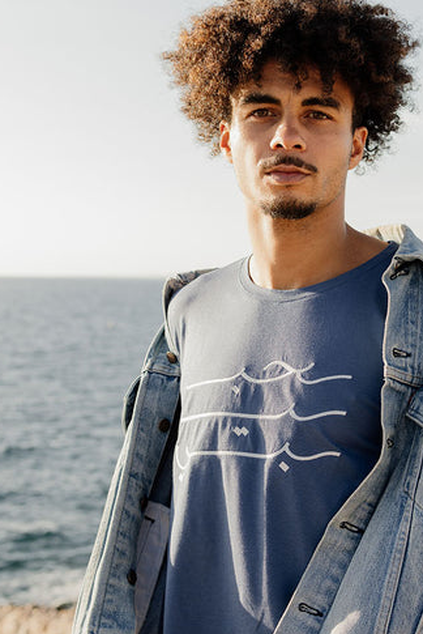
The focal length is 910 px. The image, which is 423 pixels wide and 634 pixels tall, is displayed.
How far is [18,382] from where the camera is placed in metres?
45.1

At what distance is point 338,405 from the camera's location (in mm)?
2691

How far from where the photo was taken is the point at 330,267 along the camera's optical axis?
3.02 metres

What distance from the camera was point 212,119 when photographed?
3.78 metres

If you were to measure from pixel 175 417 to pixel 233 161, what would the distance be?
0.96m

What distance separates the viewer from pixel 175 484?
10.2 feet

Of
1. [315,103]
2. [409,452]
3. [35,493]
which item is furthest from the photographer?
[35,493]

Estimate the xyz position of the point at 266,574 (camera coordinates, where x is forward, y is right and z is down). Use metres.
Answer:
(2.70, 0.17, 0.76)

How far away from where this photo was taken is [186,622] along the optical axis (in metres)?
2.91

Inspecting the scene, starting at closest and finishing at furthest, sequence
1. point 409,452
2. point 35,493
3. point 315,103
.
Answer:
point 409,452 → point 315,103 → point 35,493

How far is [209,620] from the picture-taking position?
285 centimetres

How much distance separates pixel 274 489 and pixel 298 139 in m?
1.11

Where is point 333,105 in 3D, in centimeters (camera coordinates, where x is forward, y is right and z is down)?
(306, 41, -72)

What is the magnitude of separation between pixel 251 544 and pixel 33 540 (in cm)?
1630

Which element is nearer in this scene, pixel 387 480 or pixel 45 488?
pixel 387 480

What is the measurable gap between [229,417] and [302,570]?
521mm

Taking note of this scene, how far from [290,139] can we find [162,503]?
1.39 m

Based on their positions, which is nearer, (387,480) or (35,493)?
(387,480)

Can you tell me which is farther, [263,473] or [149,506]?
[149,506]

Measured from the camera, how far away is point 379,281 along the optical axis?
2.89m

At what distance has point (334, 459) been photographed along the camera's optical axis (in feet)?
8.73

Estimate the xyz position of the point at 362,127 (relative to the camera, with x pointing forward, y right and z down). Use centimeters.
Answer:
(335, 56, -70)

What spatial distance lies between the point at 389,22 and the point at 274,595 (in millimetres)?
2115
